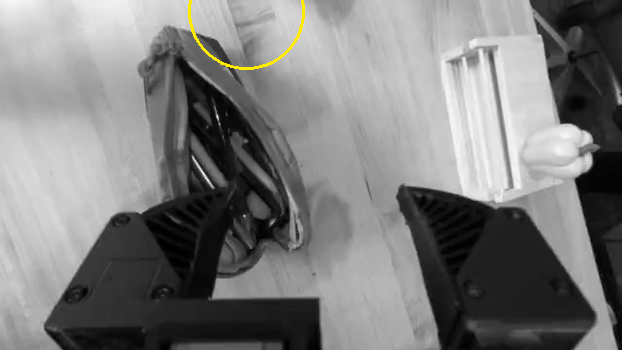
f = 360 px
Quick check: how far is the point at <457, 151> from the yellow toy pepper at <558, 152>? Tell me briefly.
Straight line: 0.111 m.
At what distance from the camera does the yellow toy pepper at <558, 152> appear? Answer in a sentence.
It's roughly 0.375 m from the lens.
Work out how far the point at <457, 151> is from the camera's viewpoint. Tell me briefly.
Roughly 0.458 m from the viewpoint.
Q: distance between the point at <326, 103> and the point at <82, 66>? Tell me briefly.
0.243 m or so.
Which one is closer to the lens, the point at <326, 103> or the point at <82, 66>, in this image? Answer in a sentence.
It looks like the point at <82, 66> is nearer.
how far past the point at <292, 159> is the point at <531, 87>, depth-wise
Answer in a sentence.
It's 0.142 m deeper.
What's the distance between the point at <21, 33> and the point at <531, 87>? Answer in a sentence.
It's about 0.540 m.
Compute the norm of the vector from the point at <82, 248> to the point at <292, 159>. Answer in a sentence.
The distance is about 0.217 m.
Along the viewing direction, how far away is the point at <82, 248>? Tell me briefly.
Approximately 0.329 m.
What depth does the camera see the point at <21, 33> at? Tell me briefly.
Depth: 0.319 m.
